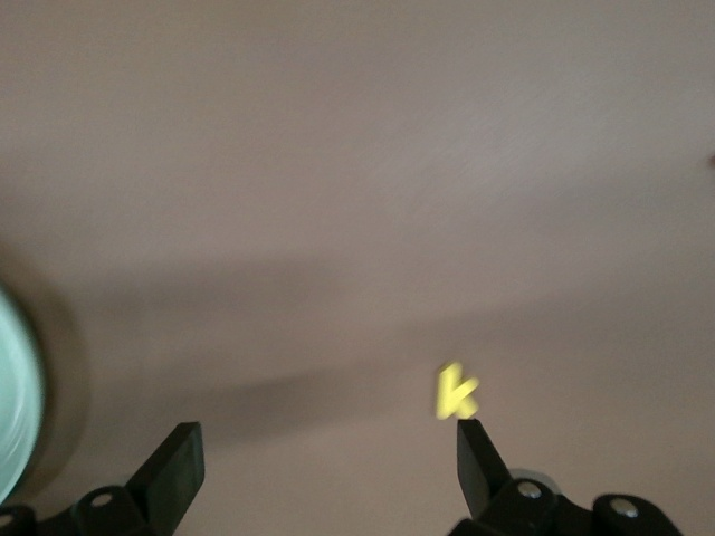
**Is the green plate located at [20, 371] leftward or rightward of the gripper?**
Left.

**Determine if the end effector, advanced 60 millimeters along its pointing direction, would still be short of the green plate. Yes or no?**
Yes.

